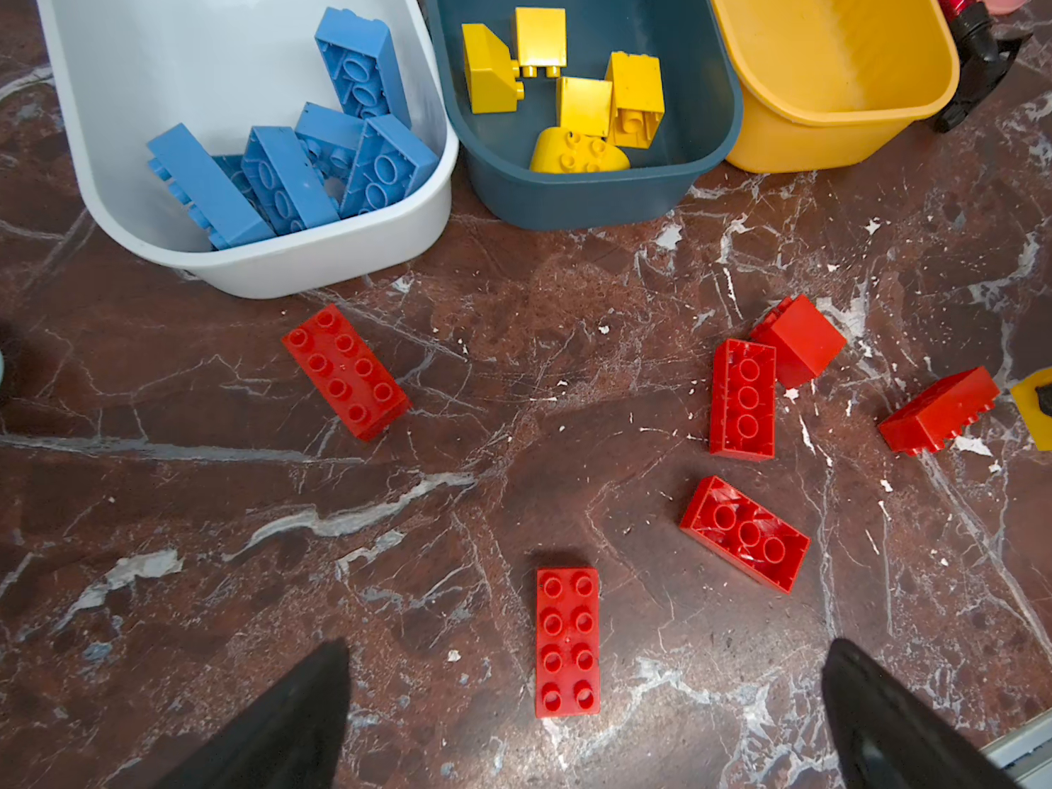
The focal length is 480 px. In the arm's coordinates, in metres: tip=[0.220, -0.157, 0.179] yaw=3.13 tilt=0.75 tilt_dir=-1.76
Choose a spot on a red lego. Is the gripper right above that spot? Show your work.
Red lego: at (567, 641)
Where the gripper would land: (528, 587)
Error right in the picture ≈ 0.019 m
Error up in the picture ≈ -0.022 m
Picture right, in the arm's axes = (cos(yaw), sin(yaw)) = (cos(3.13), sin(3.13)) = (-1.000, 0.012)
Picture up, in the arm's axes = (-sin(yaw), cos(yaw)) = (-0.012, -1.000)
Move = error right × picture right + error up × picture up = 0.019 × (-1.000, 0.012) + (-0.022) × (-0.012, -1.000) = (-0.019, 0.022) m
Target = tip + move = (0.220, -0.157) + (-0.019, 0.022) = (0.201, -0.135) m
Distance to move = √((-0.019)² + 0.022²) = 0.029 m
Lined up (within 0.02 m)? 0.029 ≥ 0.02, so no
